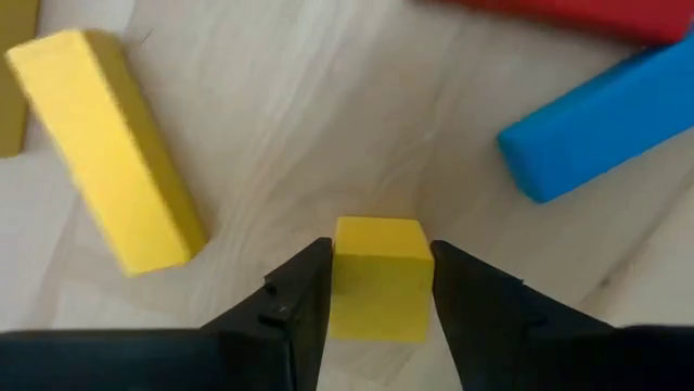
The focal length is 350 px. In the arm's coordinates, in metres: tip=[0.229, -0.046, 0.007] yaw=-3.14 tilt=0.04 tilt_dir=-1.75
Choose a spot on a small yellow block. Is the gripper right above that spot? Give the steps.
Small yellow block: pixel (377, 275)
Spot straight below the gripper: (382, 260)
Gap right in the image ≈ -0.002 m
Gap up in the image ≈ 0.000 m
Image right, in the arm's axes = (cos(yaw), sin(yaw)) = (cos(-3.14), sin(-3.14)) = (-1.000, -0.002)
Image up, in the arm's axes = (-sin(yaw), cos(yaw)) = (0.002, -1.000)
Move = gap right × image right + gap up × image up = -0.002 × (-1.000, -0.002) + 0.000 × (0.002, -1.000) = (0.002, 0.000) m
New position = tip + move = (0.229, -0.046) + (0.002, 0.000) = (0.231, -0.046) m
Length of the move = √(0.002² + 0.000²) = 0.002 m
Lined up (within 0.02 m)? 0.002 < 0.02, so yes
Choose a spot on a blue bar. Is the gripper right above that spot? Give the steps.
Blue bar: pixel (599, 124)
Spot straight below the gripper: (382, 260)
Gap right in the image ≈ 0.063 m
Gap up in the image ≈ 0.041 m
Image right, in the arm's axes = (cos(yaw), sin(yaw)) = (cos(-3.14), sin(-3.14)) = (-1.000, -0.002)
Image up, in the arm's axes = (-sin(yaw), cos(yaw)) = (0.002, -1.000)
Move = gap right × image right + gap up × image up = 0.063 × (-1.000, -0.002) + 0.041 × (0.002, -1.000) = (-0.063, -0.041) m
New position = tip + move = (0.229, -0.046) + (-0.063, -0.041) = (0.166, -0.087) m
Length of the move = √((-0.063)² + (-0.041)²) = 0.075 m
Lined up (within 0.02 m)? 0.075 ≥ 0.02, so no
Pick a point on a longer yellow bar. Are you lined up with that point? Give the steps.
Longer yellow bar: pixel (108, 147)
Spot straight below the gripper: (382, 260)
Gap right in the image ≈ -0.085 m
Gap up in the image ≈ 0.034 m
Image right, in the arm's axes = (cos(yaw), sin(yaw)) = (cos(-3.14), sin(-3.14)) = (-1.000, -0.002)
Image up, in the arm's axes = (-sin(yaw), cos(yaw)) = (0.002, -1.000)
Move = gap right × image right + gap up × image up = -0.085 × (-1.000, -0.002) + 0.034 × (0.002, -1.000) = (0.085, -0.034) m
New position = tip + move = (0.229, -0.046) + (0.085, -0.034) = (0.314, -0.080) m
Length of the move = √(0.085² + (-0.034)²) = 0.092 m
Lined up (within 0.02 m)? 0.092 ≥ 0.02, so no
